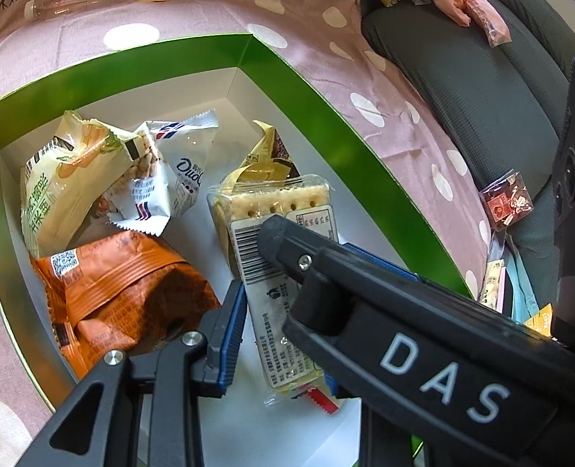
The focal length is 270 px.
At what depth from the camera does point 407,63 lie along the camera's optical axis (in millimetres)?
511

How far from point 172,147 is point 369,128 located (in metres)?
0.279

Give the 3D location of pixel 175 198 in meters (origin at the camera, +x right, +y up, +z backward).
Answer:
(-0.050, 0.016, -0.113)

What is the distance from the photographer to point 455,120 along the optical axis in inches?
19.55

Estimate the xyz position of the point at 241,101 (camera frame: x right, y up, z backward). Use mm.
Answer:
(-39, 113, -206)

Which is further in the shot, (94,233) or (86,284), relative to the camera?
(94,233)

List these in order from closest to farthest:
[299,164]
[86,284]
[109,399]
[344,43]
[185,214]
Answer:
[109,399], [86,284], [185,214], [299,164], [344,43]

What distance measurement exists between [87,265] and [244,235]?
67mm

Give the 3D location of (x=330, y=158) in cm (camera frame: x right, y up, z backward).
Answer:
(3.0, 5.2, -17.8)

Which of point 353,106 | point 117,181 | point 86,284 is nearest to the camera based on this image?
point 86,284

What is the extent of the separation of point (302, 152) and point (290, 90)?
0.154 feet

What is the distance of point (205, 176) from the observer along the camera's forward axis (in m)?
0.178

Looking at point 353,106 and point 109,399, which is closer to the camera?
point 109,399

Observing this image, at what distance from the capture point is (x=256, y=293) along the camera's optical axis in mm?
112

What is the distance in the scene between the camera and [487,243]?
417 millimetres

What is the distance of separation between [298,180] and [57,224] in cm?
12.9

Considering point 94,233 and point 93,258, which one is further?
point 94,233

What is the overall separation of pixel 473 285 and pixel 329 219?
0.329 metres

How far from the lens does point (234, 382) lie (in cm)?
13.3

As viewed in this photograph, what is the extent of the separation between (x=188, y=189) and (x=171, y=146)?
2.5 cm

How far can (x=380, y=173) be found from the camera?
0.157 meters

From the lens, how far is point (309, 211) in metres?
0.128

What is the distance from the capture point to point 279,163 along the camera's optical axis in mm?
135
